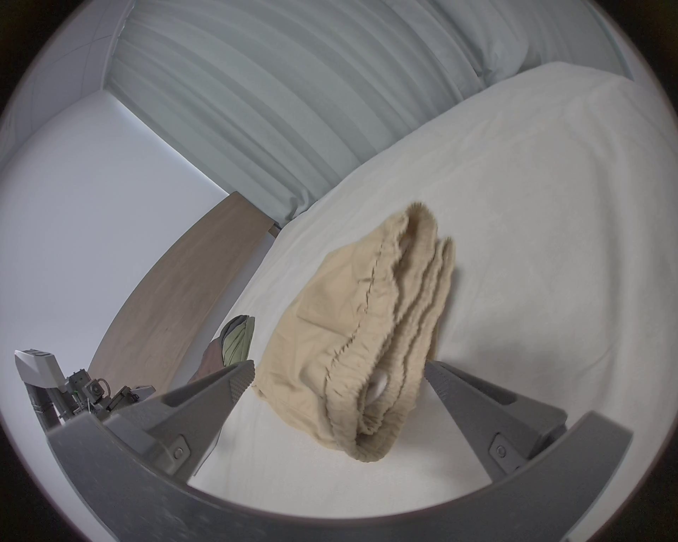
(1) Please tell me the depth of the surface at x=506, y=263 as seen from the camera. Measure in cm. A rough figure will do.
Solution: 12 cm
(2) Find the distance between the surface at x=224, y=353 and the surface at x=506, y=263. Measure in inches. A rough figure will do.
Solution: 22 in
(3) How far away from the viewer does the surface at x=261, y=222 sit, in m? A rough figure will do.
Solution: 1.25 m
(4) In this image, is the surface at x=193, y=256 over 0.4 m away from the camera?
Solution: yes
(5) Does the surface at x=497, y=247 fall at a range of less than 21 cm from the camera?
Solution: yes
